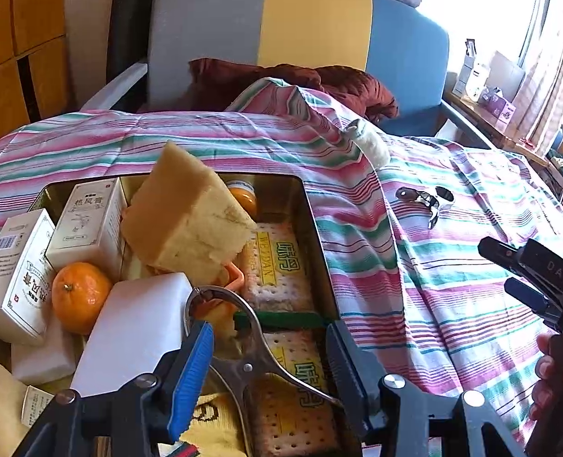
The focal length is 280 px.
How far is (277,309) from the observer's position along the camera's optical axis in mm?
189

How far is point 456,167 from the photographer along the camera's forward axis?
1.564 ft

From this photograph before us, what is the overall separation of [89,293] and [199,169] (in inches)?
4.32

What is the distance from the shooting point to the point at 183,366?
7.9cm

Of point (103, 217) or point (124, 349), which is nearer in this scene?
point (124, 349)

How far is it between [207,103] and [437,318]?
0.875 metres

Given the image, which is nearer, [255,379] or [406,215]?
[255,379]

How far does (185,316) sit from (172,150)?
0.116 metres

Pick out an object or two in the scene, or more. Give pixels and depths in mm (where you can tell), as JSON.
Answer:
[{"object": "dark red cloth", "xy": [289, 77]}, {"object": "gold tin", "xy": [318, 247], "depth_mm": 207}, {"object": "white foam block", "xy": [133, 335], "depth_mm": 132}]

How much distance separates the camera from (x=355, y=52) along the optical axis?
32.46 inches

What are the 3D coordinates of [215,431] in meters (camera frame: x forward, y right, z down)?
(0.118, -0.034, 0.106)

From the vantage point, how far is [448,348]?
8.21 inches

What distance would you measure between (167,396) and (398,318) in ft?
0.638

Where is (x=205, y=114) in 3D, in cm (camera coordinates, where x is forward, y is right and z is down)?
(44.1, -12.7, -19.6)

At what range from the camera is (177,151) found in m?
0.187

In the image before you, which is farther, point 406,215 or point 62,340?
point 406,215

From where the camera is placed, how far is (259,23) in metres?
0.749

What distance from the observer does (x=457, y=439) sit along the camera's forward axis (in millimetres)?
50
